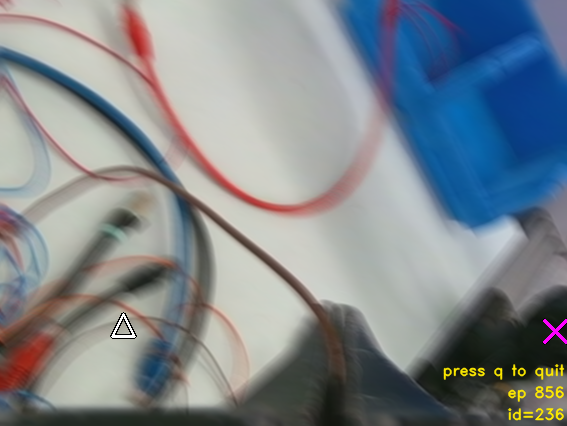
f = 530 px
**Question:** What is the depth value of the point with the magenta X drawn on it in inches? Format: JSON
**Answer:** {"answer_in": 17.6}

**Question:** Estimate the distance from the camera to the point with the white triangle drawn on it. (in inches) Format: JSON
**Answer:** {"answer_in": 14.1}

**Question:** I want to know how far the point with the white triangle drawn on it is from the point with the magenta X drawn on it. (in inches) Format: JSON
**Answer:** {"answer_in": 14.2}

